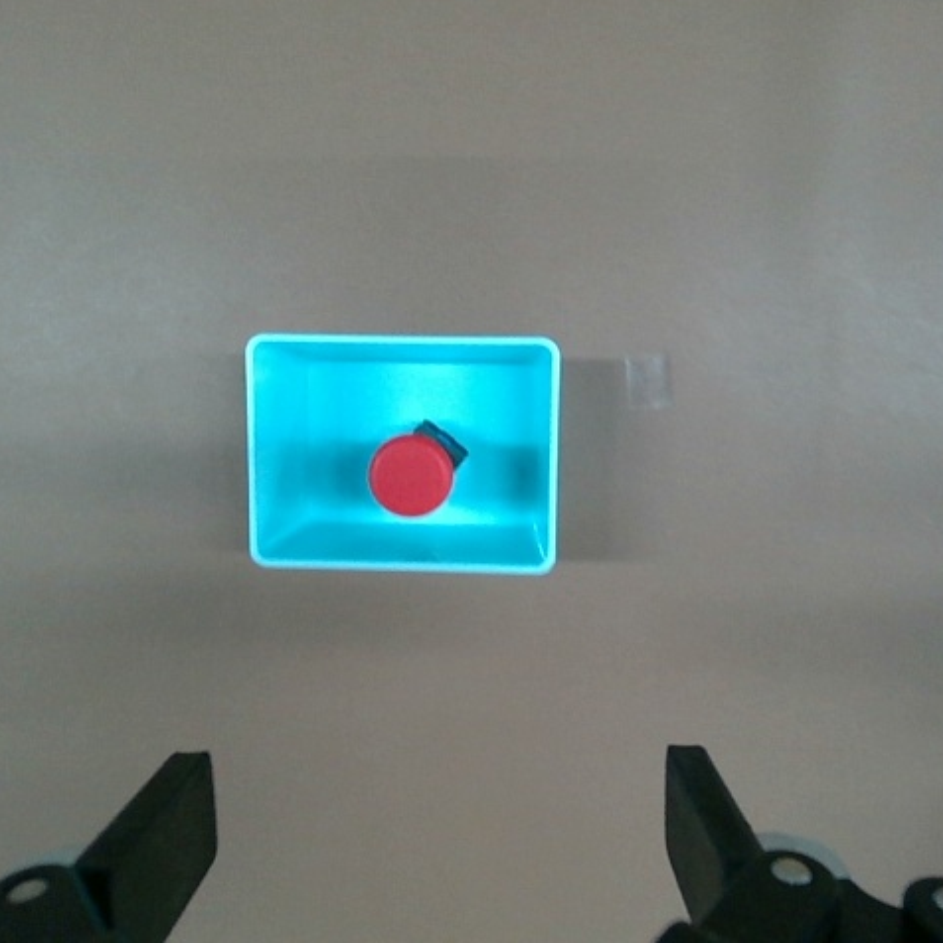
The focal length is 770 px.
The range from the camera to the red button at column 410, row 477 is 35 cm.
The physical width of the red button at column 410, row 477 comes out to 4 cm.
